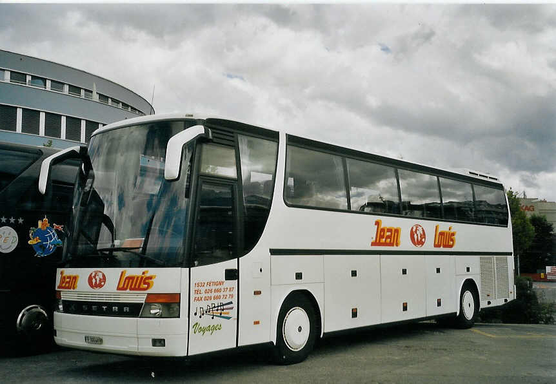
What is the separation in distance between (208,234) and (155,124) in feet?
5.46

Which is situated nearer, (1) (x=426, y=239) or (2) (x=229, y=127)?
(2) (x=229, y=127)

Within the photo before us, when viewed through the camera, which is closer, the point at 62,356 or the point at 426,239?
the point at 62,356

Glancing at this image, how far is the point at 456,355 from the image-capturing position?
33.6ft

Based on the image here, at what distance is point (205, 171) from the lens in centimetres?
798

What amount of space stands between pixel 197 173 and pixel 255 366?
10.3 ft

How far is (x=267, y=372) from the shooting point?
852cm

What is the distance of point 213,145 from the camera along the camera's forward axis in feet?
27.0

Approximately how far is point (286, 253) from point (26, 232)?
4.20 meters

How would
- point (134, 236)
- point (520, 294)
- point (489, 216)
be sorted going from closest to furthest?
1. point (134, 236)
2. point (489, 216)
3. point (520, 294)

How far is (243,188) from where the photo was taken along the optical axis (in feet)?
28.2

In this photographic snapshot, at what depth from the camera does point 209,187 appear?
26.2ft

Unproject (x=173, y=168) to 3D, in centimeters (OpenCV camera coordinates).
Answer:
(-120, -27, 693)

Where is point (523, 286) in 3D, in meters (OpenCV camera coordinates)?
(13.49, 5.20, 33.16)

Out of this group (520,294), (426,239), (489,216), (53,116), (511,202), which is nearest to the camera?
(426,239)

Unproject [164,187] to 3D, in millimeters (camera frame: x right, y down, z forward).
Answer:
(-1449, -62, 7676)

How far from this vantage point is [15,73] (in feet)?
139

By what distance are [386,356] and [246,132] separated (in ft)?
14.6

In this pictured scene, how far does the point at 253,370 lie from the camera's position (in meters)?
8.65

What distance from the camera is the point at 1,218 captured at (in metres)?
9.41

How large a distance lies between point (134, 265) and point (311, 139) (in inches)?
163

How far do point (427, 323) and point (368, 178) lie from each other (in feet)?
21.3
